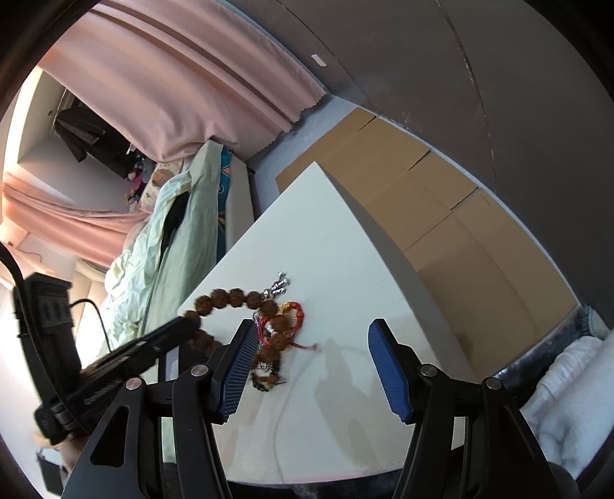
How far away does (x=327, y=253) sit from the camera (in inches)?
9.43

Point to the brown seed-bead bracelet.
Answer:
(230,298)

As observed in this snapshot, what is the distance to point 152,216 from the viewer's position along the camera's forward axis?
85.5 centimetres

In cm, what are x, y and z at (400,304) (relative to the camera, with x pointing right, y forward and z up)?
(6.7, 16.7, -3.0)

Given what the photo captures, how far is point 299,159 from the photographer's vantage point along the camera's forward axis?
1.313 metres

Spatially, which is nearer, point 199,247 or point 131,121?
point 199,247

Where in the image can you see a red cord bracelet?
[294,311]

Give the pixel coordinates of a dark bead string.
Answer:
(263,378)

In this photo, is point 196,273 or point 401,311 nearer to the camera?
point 401,311

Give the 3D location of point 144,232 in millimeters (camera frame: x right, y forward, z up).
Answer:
(-1014, 1176, 197)

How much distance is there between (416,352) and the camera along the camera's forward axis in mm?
144

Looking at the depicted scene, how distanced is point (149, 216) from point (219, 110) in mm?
1062

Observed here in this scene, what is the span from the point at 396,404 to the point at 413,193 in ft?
2.492

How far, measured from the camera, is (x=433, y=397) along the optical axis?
6.1 centimetres

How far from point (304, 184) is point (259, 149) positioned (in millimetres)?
1502

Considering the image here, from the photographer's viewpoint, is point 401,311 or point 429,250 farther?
point 429,250

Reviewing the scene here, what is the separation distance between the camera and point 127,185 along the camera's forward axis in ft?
6.526

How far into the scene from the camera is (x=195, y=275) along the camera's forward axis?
0.610 m

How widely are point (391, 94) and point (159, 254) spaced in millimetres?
1052

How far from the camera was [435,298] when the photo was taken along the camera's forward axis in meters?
0.542
